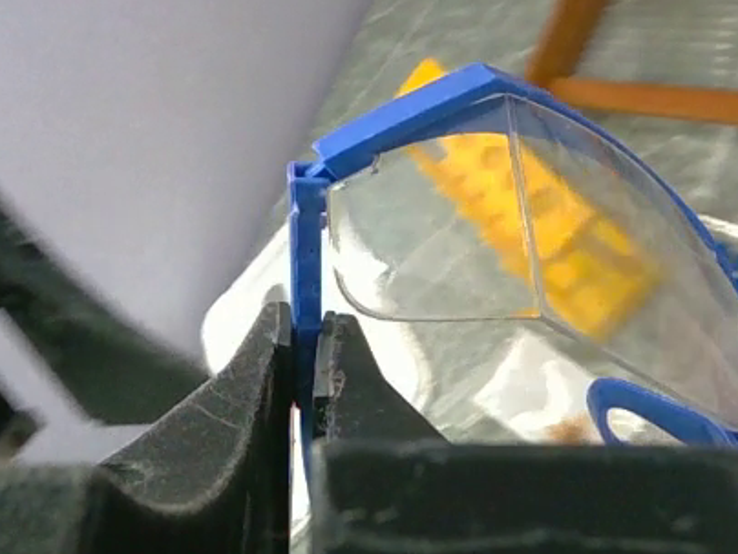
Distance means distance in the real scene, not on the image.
distance from the spot at (x=676, y=42) to the spot at (x=130, y=106) - 503 mm
distance from the spot at (x=84, y=70) to the spot at (x=311, y=373) - 710 mm
distance from the spot at (x=218, y=95) to the spot at (x=201, y=127) - 38 mm
